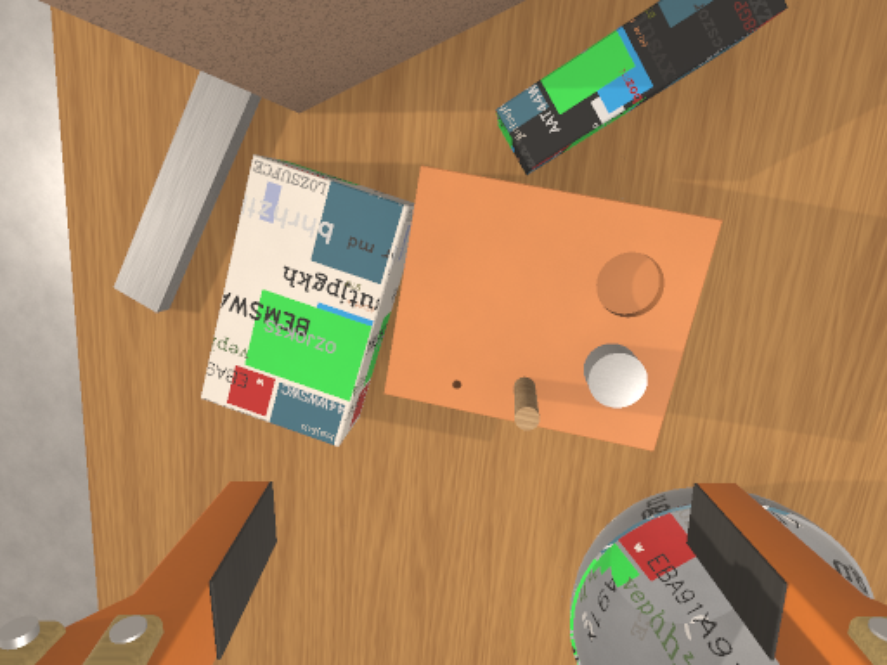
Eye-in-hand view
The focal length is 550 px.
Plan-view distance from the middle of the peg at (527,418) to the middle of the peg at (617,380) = 4.0 centimeters
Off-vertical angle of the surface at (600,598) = 37°
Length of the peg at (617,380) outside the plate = 1.7 centimeters
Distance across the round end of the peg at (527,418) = 1.0 centimeters
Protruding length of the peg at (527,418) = 3.9 centimeters
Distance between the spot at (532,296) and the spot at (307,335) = 11.5 centimeters
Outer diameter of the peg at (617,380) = 2.4 centimeters
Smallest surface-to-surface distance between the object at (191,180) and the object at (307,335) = 2.8 centimeters
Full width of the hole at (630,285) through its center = 2.9 centimeters
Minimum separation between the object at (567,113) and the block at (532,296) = 0.7 centimeters
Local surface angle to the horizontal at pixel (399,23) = 90°
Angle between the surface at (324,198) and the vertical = 90°
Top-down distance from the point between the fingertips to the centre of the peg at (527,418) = 2.0 centimeters
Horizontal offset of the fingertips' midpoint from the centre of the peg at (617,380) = 5.1 centimeters
